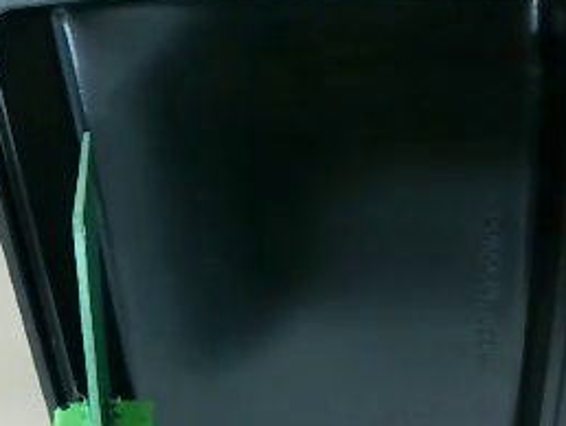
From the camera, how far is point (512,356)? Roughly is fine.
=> about 20 centimetres
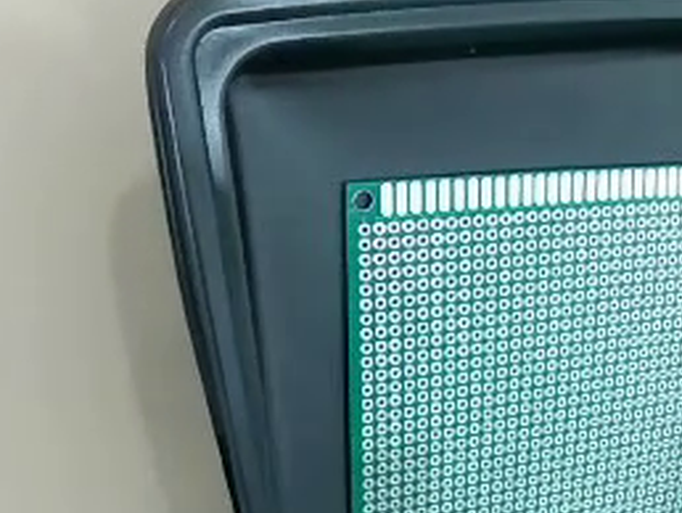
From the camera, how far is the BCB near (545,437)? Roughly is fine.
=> about 15 centimetres
